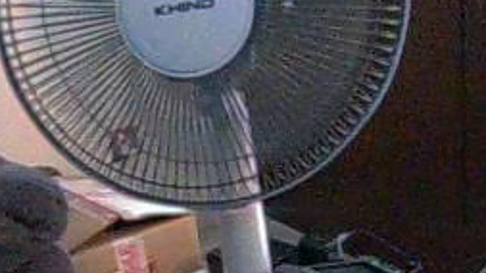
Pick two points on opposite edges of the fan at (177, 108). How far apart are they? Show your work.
True size ≈ 30.0 cm
Edges: (25, 108), (375, 108)
Apparent size = 375 - 25 = 350 px
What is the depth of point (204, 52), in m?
0.587
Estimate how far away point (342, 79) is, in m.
0.658
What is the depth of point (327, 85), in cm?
66.2
